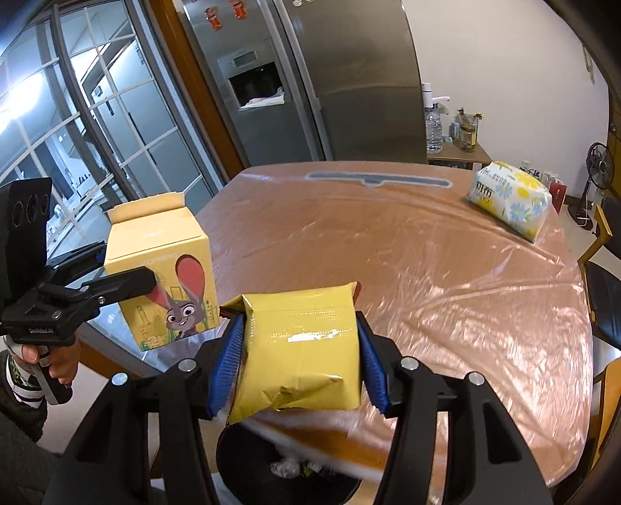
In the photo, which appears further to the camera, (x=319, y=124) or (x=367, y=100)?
(x=319, y=124)

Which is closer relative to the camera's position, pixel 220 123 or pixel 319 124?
pixel 319 124

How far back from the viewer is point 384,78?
663 millimetres

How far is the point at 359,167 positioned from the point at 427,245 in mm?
234

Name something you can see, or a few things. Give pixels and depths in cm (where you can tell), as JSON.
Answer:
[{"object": "steel fridge", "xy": [311, 77], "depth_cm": 73.0}, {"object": "black trash bin", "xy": [287, 470]}, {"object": "crumpled yellow packet", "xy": [299, 346], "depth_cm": 9.9}, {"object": "grey strip", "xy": [377, 178], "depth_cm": 37.7}, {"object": "flowered tissue pack", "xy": [509, 198]}]

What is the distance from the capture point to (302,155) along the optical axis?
1030mm

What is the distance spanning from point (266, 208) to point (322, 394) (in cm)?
36.1

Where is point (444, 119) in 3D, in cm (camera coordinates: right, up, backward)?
(97.1, 95.6, -116.5)

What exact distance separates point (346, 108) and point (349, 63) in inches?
7.90

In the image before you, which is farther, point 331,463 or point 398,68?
point 398,68

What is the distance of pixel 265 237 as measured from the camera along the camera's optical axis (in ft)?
1.162

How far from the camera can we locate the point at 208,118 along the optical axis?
1.020 m

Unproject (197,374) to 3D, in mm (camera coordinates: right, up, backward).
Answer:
(-35, -39, -71)

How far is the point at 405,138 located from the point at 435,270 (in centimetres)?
85.5

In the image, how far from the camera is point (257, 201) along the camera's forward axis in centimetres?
43.9

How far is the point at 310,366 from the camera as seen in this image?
94mm

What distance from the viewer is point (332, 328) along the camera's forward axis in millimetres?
102

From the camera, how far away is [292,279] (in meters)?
0.283
